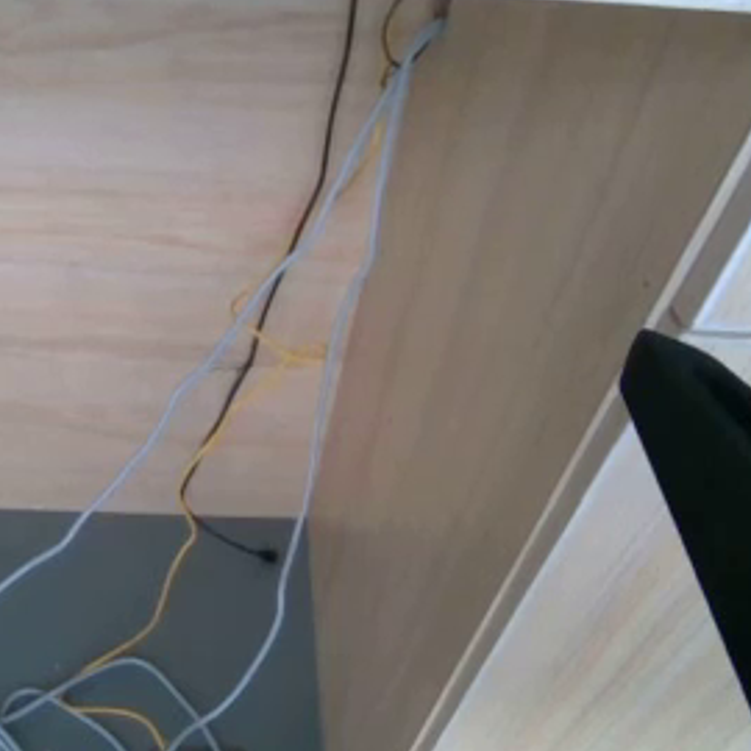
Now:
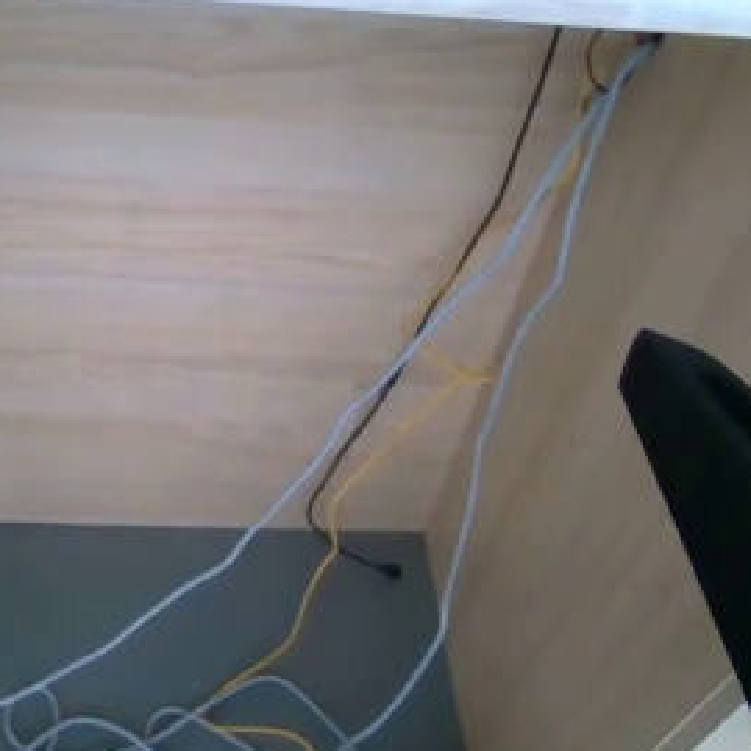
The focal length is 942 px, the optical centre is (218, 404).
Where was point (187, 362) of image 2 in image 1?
[41, 344]
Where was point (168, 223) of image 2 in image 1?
[0, 203]
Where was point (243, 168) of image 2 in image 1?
[65, 147]
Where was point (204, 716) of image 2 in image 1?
[60, 696]
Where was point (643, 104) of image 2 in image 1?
[433, 78]
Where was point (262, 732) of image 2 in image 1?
[113, 713]
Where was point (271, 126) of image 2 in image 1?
[86, 104]
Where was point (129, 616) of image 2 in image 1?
out of view
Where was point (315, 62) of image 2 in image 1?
[120, 40]
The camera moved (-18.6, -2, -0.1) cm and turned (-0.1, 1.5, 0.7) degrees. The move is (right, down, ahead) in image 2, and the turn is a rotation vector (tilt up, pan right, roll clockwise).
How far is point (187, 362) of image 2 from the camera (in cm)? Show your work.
Same point in image 1: (41, 344)
Lens distortion: small
With the camera's turn undone = (41, 344) rotated by (0.1, -1.5, -0.7) degrees = (15, 344)
Disparity in x = 15 - 187 = -172 px
Pixels from centre = 15 - 218 = -203 px
Depth = (focal length * move right - pixels from centre * move ahead) / disparity = (942 * (-18.6) - (-203) * (-0.1)) / (-172) = (-17521.2 - 20.3) / (-172) = -17541.5 / (-172) = 102.0 cm
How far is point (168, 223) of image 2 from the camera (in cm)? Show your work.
Same point in image 1: (0, 203)
Lens distortion: small
With the camera's turn undone = (0, 203) rotated by (0.1, -1.5, -0.7) degrees = (-29, 203)
Disparity in x = -29 - 168 = -197 px
Pixels from centre = -29 - 218 = -247 px
Depth = (focal length * move right - pixels from centre * move ahead) / disparity = (942 * (-18.6) - (-247) * (-0.1)) / (-197) = (-17521.2 - 24.7) / (-197) = -17545.9 / (-197) = 89.1 cm
